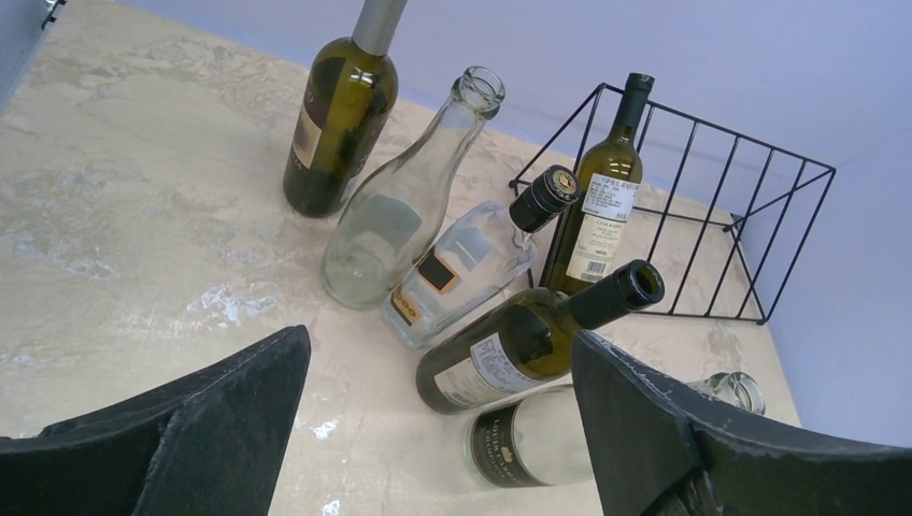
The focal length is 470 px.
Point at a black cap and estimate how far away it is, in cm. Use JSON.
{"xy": [552, 192], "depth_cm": 30.6}
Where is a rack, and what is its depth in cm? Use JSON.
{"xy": [815, 169], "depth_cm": 85.2}
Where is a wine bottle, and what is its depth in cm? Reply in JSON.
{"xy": [504, 355], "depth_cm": 35.4}
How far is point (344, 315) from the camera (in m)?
0.491
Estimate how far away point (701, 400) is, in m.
0.089
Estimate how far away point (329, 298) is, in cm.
49.2
